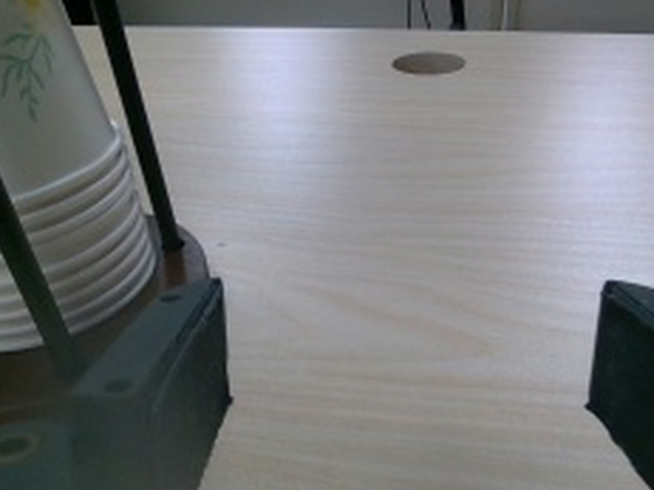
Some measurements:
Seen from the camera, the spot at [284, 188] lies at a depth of 281 mm.
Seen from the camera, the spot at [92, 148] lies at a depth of 175 mm.
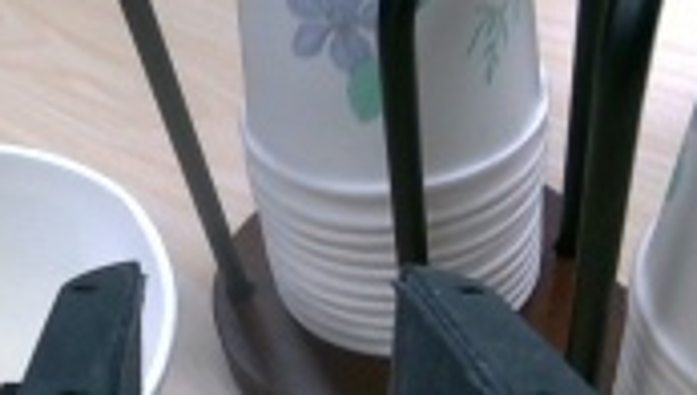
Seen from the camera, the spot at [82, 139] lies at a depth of 344 mm.
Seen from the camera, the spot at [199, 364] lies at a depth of 246 mm.
